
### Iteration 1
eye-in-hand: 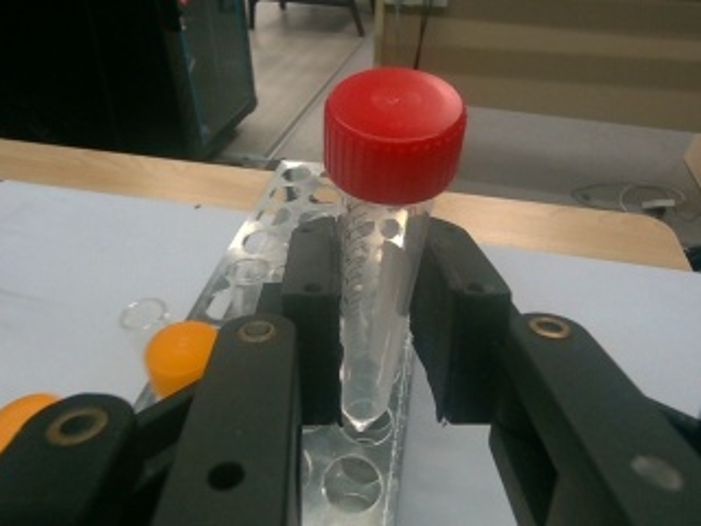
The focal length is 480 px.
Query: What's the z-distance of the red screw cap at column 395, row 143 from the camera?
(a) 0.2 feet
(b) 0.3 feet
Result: (a)
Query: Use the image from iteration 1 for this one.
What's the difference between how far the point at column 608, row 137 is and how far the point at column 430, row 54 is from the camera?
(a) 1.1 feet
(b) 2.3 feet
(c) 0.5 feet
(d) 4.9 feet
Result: (b)

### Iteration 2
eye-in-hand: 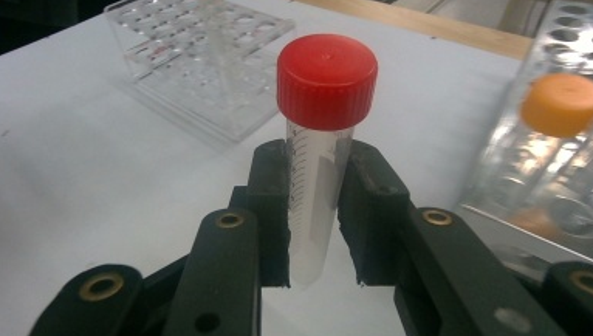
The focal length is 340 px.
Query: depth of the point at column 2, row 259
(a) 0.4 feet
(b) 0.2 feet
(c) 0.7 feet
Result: (c)
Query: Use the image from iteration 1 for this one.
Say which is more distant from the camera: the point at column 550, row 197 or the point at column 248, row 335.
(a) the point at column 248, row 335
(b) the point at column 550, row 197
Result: (b)
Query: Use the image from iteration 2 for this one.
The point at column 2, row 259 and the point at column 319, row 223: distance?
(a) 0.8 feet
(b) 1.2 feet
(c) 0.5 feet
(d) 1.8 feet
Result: (a)
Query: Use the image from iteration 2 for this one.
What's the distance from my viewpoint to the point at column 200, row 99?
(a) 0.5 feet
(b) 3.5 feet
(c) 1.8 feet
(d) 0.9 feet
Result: (d)
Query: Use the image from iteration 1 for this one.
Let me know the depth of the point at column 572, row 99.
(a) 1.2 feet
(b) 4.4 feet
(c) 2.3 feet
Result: (b)
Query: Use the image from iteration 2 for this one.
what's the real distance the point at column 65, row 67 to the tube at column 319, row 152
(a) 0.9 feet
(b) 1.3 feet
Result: (b)
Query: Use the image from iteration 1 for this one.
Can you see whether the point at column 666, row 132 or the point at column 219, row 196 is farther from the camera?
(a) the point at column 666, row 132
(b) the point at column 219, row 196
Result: (a)
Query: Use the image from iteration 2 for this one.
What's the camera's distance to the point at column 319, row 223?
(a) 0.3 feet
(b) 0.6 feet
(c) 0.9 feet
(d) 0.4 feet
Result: (a)
